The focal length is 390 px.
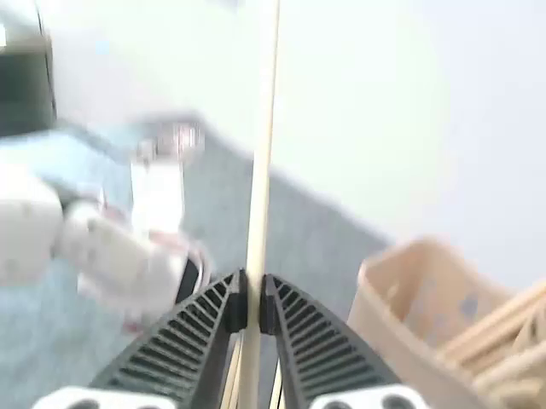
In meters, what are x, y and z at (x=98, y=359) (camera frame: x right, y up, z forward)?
(-0.138, -0.128, 0.315)

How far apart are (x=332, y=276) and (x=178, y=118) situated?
43.8cm

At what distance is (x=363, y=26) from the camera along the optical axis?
44.2cm

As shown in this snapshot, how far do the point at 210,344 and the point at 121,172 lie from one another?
510 millimetres

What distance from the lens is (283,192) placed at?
0.597 meters

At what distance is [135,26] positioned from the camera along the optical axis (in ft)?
2.377

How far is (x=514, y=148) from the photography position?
1.257 feet

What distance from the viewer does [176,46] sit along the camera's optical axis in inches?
26.28

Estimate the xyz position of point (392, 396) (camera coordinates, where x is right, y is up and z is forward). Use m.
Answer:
(0.023, -0.036, 0.072)

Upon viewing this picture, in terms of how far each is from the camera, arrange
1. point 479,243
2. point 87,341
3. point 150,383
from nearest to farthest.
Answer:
point 150,383, point 87,341, point 479,243

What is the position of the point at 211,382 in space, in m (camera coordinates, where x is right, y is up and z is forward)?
(-0.013, -0.042, 0.090)

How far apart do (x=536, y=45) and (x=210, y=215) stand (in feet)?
1.284

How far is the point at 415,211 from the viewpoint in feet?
1.582

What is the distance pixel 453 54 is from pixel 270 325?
380 mm

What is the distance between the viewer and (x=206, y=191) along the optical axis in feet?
1.811

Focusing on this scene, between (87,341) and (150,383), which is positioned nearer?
(150,383)

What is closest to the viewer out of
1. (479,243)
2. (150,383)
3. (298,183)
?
(150,383)

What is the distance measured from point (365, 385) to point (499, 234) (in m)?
0.413

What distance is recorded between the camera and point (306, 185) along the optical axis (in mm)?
584

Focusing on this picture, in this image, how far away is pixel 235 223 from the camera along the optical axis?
518mm

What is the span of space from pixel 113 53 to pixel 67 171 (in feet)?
1.235

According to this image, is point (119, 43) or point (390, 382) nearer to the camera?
point (390, 382)

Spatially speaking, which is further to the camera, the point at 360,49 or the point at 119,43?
the point at 119,43
